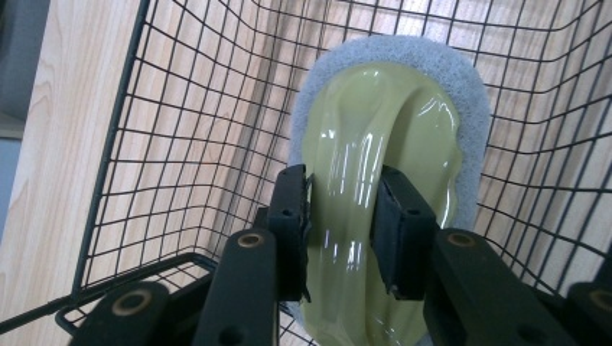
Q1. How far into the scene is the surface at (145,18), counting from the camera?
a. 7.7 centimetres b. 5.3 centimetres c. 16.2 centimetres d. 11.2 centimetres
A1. d

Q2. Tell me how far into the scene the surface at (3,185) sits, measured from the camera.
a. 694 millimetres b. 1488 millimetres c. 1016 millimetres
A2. c

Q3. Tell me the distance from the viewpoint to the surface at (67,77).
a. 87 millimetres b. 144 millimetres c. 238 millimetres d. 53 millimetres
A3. c

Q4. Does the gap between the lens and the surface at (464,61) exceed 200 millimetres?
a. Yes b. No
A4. b

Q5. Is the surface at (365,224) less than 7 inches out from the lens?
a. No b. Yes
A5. b

